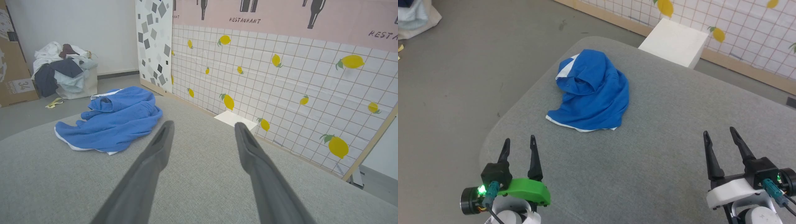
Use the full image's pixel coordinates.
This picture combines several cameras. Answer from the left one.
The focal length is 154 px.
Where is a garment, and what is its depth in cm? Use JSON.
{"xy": [111, 120], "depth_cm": 32.7}
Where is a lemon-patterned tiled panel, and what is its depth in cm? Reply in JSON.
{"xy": [279, 77], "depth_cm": 75.3}
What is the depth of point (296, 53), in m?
0.680
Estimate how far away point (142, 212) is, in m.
0.060
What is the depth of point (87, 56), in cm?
132.6
